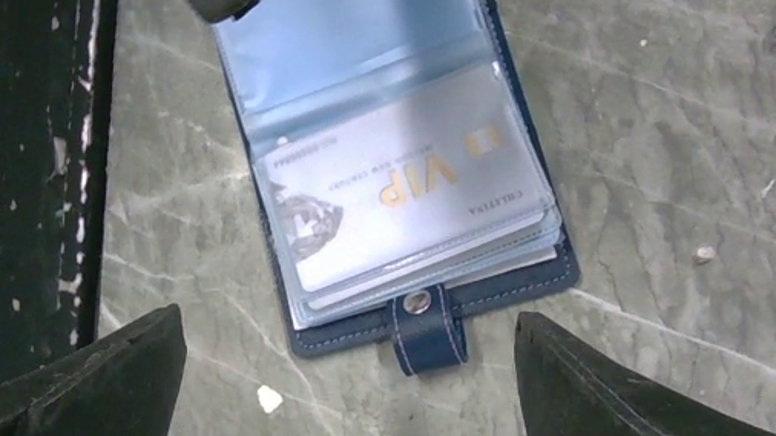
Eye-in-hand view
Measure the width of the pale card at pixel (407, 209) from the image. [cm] Close to 5.6 centimetres.
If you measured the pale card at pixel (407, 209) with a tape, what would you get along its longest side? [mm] Approximately 91 millimetres.
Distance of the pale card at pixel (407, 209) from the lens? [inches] Depth: 8.9 inches.
